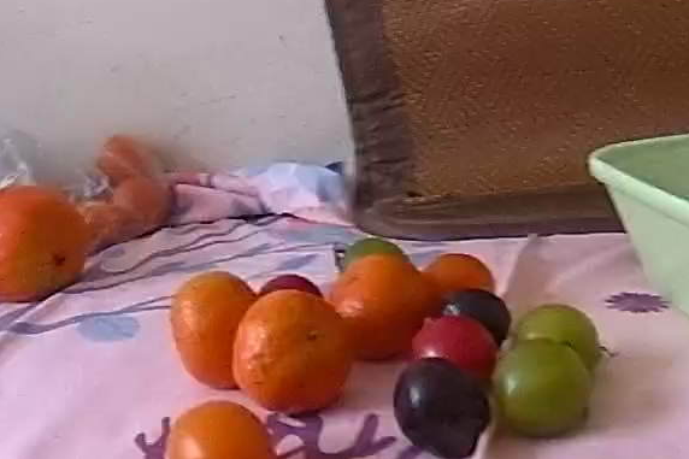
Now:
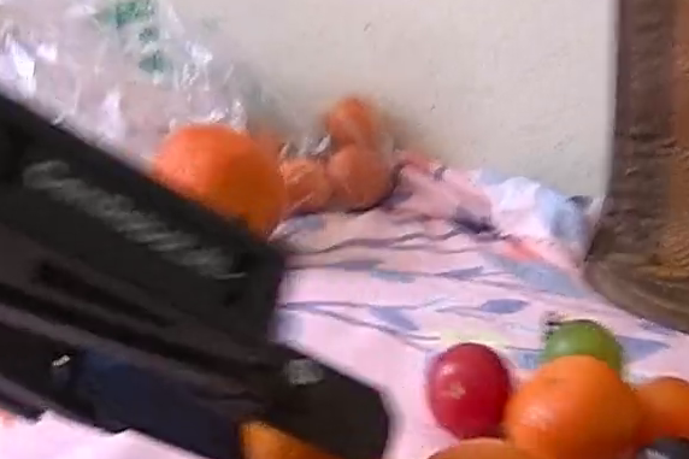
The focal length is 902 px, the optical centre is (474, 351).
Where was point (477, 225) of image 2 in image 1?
[254, 215]
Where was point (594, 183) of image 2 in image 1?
[344, 148]
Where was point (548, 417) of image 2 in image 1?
[356, 305]
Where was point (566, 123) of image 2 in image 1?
[307, 104]
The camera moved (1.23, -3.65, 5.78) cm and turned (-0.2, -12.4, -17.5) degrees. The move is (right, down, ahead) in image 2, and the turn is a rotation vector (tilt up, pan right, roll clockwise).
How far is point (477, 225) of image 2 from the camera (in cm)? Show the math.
In image 1: (254, 215)
Lens distortion: too large to triangulate
Estimated depth: about 51.2 cm
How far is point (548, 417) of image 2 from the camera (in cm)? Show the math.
In image 1: (356, 305)
Lens distortion: small
Corrected for the turn = (356, 305) rotated by (0.2, 12.4, 17.5) degrees = (569, 298)
Shift in y = 298 - 417 = -119 px
Pixels from centre = 298 - 351 = -53 px
Depth = (focal length * move down - pixels from centre * move ahead) / shift = (902 * (-3.65) - (-53) * 5.78) / (-119) = (-3292.3 - (-306.34)) / (-119) = -2985.96 / (-119) = 25.1 cm
